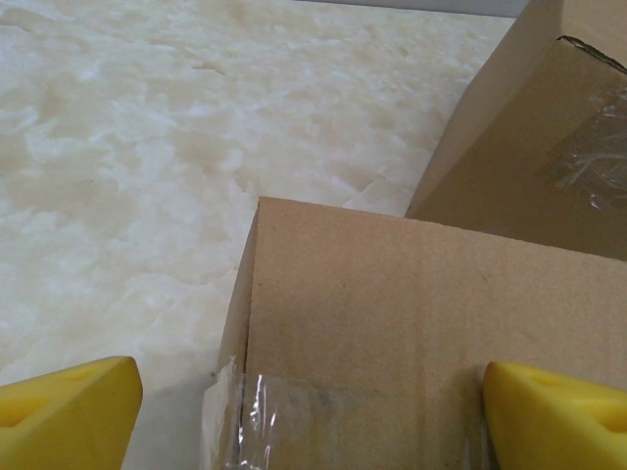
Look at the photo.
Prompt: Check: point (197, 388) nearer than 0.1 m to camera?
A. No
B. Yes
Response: A. No

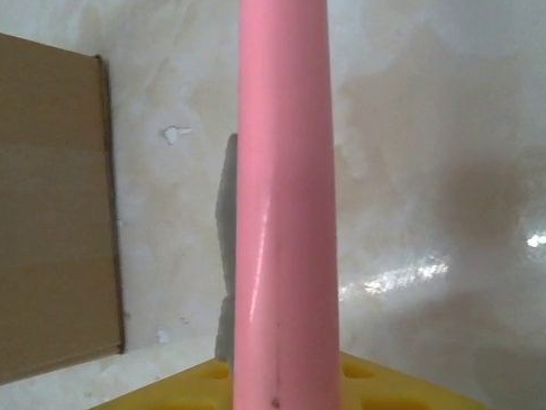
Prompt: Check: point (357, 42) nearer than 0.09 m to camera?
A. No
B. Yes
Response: A. No

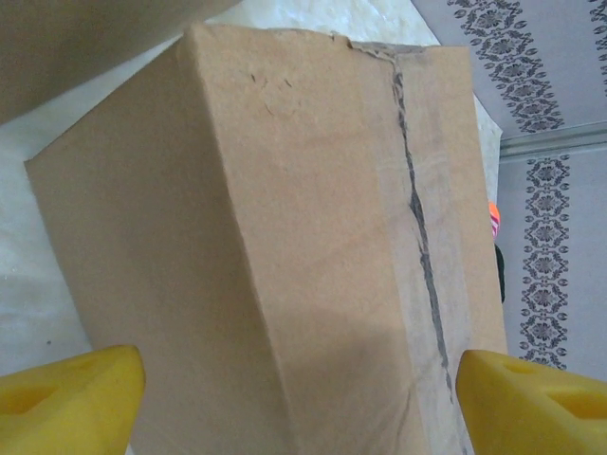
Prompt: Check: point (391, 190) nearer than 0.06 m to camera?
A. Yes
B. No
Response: B. No

